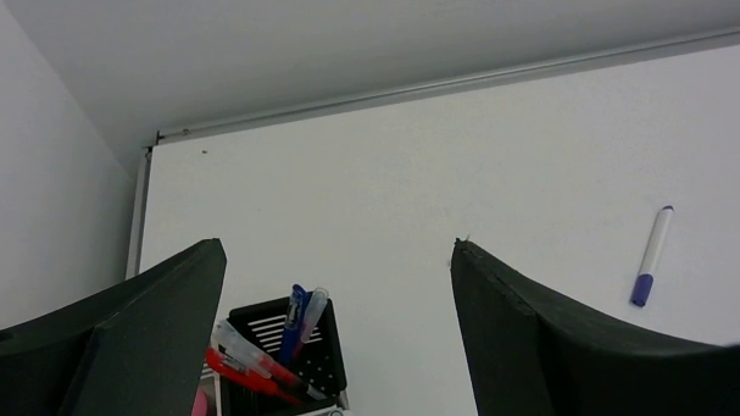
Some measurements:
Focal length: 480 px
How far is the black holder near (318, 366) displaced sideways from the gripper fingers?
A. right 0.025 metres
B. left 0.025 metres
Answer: B.
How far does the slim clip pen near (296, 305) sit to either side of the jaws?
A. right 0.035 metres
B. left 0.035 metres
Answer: B.
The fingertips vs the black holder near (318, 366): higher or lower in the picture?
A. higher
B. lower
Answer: A.
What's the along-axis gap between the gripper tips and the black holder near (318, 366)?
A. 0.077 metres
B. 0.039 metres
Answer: A.
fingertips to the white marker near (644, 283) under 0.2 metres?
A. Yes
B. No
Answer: B.
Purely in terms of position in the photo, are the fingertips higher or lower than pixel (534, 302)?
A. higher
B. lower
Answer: A.
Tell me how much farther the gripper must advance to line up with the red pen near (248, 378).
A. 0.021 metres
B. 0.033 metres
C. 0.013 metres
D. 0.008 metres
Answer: B.
